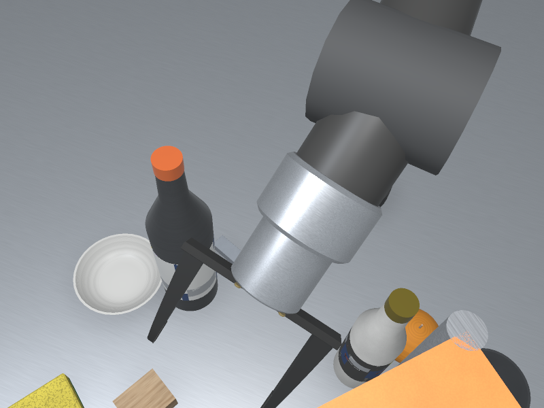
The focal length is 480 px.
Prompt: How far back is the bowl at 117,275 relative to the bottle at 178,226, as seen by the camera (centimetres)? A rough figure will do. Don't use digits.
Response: Nineteen centimetres.

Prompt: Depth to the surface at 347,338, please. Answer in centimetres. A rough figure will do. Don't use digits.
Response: Fifty-seven centimetres.

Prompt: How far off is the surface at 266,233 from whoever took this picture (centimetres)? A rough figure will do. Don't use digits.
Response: Thirty-one centimetres.

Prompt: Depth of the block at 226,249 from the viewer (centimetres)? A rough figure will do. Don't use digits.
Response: Seventy-three centimetres.

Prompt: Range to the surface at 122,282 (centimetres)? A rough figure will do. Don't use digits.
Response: Seventy centimetres.

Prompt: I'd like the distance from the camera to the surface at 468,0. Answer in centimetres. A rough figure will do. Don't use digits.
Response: Thirty centimetres.

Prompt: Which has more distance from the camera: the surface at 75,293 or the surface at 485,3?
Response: The surface at 485,3.

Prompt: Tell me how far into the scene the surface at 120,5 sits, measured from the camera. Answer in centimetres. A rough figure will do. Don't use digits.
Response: One hundred five centimetres.

